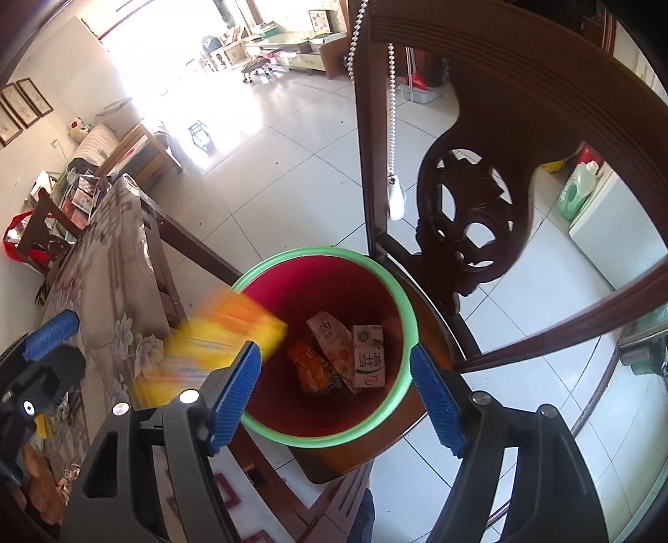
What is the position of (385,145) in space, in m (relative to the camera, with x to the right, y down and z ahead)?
(0.080, -0.211, 0.352)

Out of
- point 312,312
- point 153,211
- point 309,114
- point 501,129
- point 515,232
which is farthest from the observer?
point 309,114

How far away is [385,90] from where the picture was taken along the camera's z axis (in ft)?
0.888

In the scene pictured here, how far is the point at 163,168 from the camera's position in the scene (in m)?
1.715

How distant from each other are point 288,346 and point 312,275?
0.165 meters

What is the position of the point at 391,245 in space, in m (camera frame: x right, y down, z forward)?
(0.115, -0.074, 0.510)

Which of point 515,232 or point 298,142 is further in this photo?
point 298,142

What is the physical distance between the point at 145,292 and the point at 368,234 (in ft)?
1.403

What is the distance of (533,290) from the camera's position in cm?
83.6

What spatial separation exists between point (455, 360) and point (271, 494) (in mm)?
407

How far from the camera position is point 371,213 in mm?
464

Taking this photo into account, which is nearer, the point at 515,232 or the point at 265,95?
the point at 515,232

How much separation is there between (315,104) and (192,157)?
3.679 feet

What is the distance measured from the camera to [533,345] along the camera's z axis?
0.216 metres

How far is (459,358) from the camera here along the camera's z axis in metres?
0.450

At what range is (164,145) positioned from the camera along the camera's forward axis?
5.051 ft

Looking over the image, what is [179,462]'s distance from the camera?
0.044m
